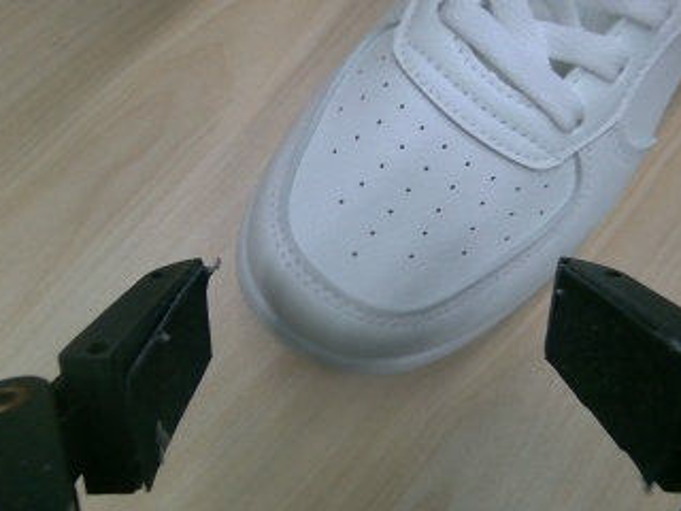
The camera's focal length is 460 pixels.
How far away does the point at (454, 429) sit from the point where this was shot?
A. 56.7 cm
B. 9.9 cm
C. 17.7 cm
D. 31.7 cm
C
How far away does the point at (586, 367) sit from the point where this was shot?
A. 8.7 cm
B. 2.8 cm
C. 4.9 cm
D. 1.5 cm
A
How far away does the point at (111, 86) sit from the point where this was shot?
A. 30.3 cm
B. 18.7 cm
B
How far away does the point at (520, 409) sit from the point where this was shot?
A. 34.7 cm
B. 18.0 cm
B
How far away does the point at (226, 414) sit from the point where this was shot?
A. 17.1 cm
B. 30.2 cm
A
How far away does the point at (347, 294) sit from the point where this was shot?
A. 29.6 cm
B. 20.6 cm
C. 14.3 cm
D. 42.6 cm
C
